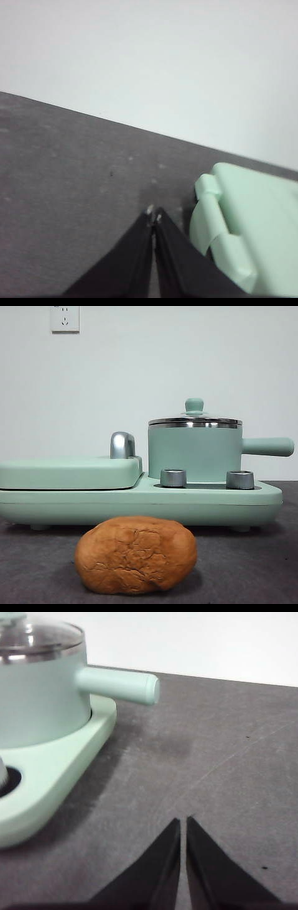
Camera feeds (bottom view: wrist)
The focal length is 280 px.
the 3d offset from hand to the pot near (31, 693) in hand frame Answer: 138mm left, 36mm up and 157mm forward to get there.
